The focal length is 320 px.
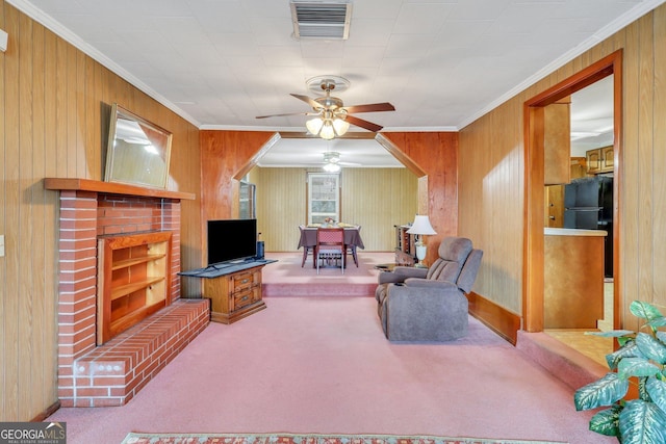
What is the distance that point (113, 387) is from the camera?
211 cm

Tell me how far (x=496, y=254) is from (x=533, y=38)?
6.87 feet

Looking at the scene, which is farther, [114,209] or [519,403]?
[114,209]

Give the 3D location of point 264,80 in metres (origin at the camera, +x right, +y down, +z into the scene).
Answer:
(-0.62, -1.29, 2.92)

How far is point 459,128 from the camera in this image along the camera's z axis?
440cm

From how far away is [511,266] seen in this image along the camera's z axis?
126 inches

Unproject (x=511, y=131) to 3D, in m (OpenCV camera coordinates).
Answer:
(1.77, -0.90, 3.19)

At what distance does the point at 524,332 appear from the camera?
293 cm

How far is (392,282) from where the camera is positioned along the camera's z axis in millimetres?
3803

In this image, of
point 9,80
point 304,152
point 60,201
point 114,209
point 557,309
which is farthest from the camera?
point 304,152

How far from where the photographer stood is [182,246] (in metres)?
4.02

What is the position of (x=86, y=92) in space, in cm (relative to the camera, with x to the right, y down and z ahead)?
(-179, -95, 234)

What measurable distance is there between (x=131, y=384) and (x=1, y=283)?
39.0 inches

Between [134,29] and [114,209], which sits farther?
[114,209]

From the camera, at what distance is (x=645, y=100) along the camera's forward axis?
1.83m

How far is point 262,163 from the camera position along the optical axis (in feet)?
27.6

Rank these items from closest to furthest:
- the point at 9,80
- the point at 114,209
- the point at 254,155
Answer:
the point at 9,80 → the point at 114,209 → the point at 254,155

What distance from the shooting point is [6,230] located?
5.68ft

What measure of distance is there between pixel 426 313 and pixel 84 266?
9.18ft

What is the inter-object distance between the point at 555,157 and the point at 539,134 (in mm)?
373

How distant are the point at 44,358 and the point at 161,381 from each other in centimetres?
74

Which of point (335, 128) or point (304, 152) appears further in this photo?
point (304, 152)

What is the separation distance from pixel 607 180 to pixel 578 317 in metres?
3.41
